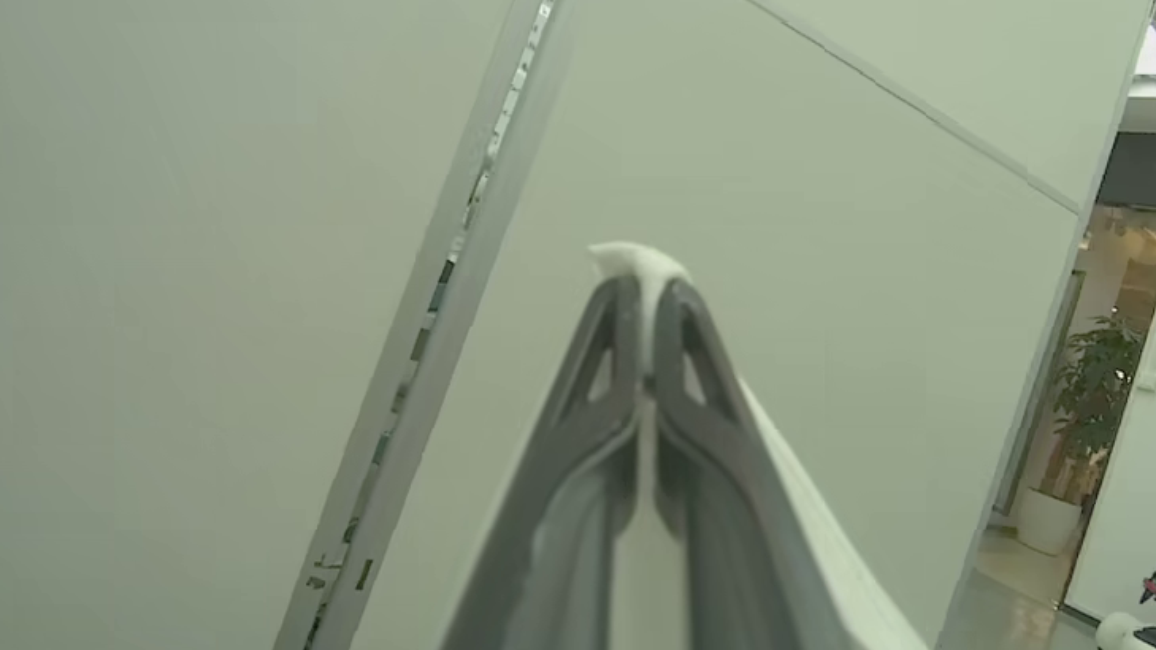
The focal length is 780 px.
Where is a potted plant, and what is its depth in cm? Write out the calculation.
Position in the image: (1098, 370)
Edge pixels: (1041, 551), (1112, 313)
Span in pixels = √((1112 - 1041)² + (551 - 313)²) = 248 px
Real span ≈ 144.4 cm
Distance = focal length · real span / span in pixels = 780 · 144.4 / 248 = 454.2 cm
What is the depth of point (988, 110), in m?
1.16
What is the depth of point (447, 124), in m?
0.78
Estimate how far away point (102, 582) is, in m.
0.68
